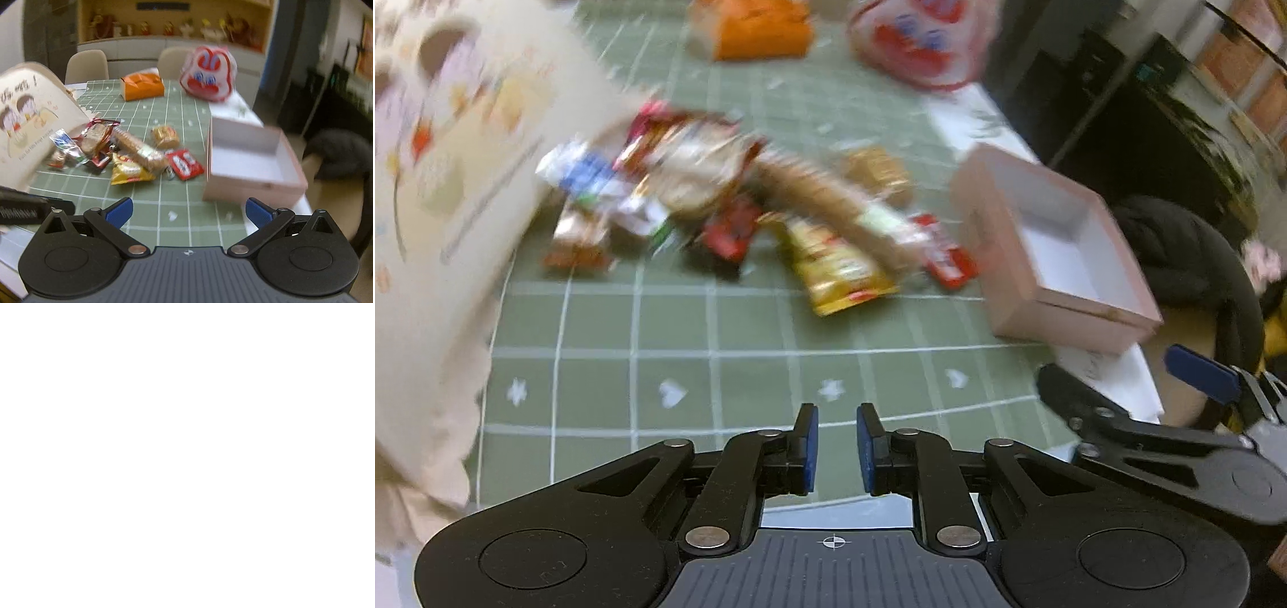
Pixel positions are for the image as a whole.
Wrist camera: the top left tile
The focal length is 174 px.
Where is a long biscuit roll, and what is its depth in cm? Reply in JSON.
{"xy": [138, 149], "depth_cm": 32.8}
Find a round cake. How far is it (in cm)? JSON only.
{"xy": [166, 136], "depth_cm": 38.7}
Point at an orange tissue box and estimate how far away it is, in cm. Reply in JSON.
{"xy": [142, 87], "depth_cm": 56.6}
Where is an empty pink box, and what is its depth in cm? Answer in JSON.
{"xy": [252, 186], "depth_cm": 28.0}
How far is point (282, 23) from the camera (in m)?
1.99
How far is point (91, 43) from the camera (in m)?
1.10
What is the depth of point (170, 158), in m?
0.36
